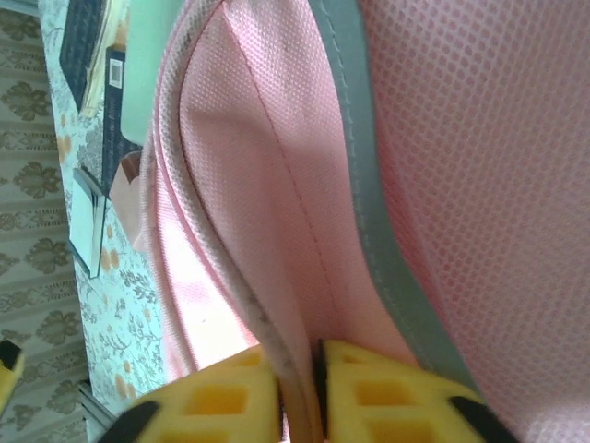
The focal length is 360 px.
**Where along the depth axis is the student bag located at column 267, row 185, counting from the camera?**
3.7 in.

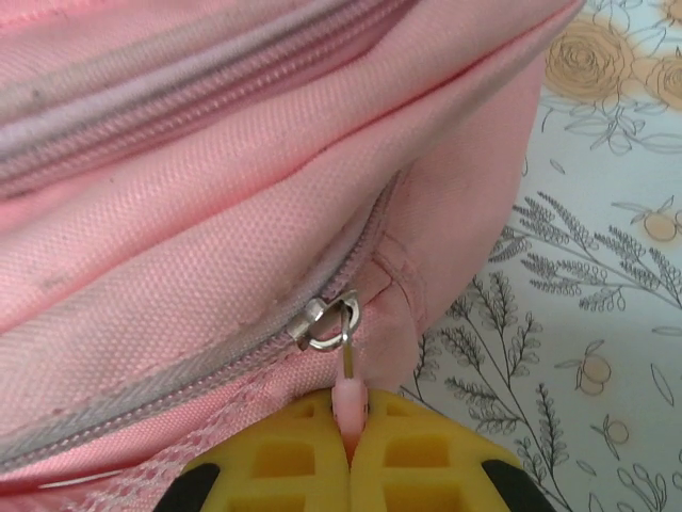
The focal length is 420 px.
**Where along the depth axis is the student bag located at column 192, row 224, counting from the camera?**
3.0 in.

